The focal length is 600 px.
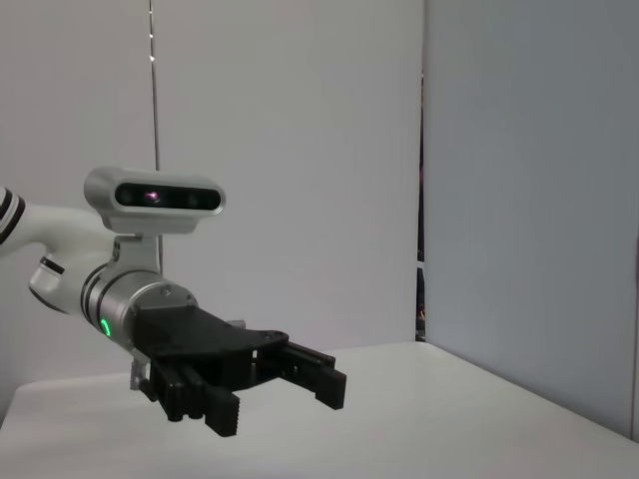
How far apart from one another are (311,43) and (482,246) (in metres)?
0.368

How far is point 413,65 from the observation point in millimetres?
912

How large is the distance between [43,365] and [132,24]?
440 millimetres

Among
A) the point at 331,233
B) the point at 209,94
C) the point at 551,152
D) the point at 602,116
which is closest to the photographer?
the point at 602,116

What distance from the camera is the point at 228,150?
0.819 meters

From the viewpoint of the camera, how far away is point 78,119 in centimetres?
74.2

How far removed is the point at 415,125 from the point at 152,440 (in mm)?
586

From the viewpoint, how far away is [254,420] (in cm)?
64.9

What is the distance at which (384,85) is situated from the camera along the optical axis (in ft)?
2.945

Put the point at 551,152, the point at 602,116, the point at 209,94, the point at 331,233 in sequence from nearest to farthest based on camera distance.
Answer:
the point at 602,116 < the point at 551,152 < the point at 209,94 < the point at 331,233

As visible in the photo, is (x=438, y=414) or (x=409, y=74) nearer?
(x=438, y=414)

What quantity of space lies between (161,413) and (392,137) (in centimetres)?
51.1

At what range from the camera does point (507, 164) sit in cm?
76.9

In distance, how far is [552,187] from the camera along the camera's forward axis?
0.703 metres

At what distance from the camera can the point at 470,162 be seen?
2.741 feet

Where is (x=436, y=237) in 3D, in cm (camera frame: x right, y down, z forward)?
(17.0, -0.6, 92.7)

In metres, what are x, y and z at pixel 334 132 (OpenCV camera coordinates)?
(0.013, -0.158, 0.877)

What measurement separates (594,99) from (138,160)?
0.541 meters

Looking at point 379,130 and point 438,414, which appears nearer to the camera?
point 438,414

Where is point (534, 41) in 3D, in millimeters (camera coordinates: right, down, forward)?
(243, -233, 711)

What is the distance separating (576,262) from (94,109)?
59.7 cm

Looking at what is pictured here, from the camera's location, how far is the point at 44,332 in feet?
2.507

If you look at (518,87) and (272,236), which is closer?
(518,87)
